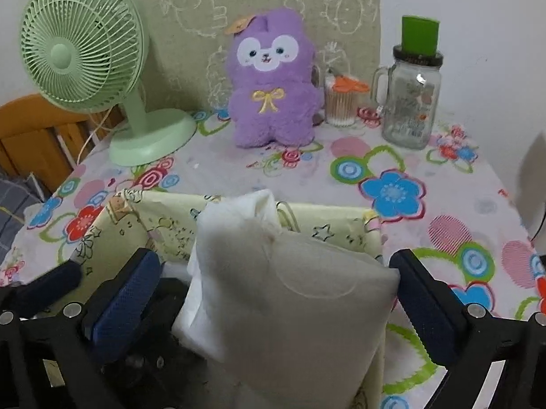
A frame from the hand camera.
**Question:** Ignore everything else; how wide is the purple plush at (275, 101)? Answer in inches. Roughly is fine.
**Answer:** Somewhere near 5 in.

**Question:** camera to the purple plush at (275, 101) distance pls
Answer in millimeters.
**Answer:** The purple plush at (275, 101) sits about 366 mm away.

